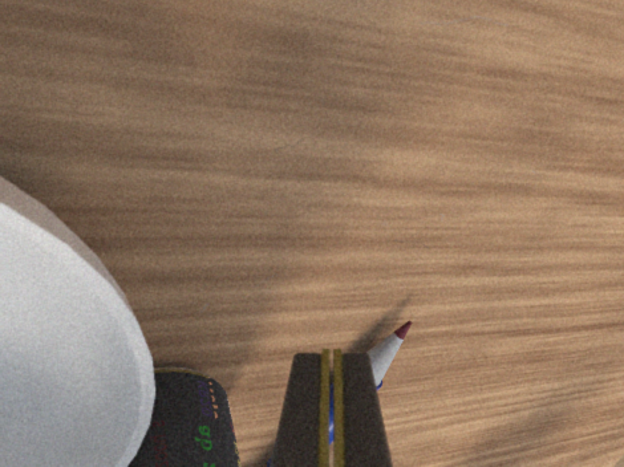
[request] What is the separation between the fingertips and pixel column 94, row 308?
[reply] 6.4 cm
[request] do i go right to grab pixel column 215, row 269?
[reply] no
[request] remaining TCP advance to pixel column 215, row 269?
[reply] 5.9 cm
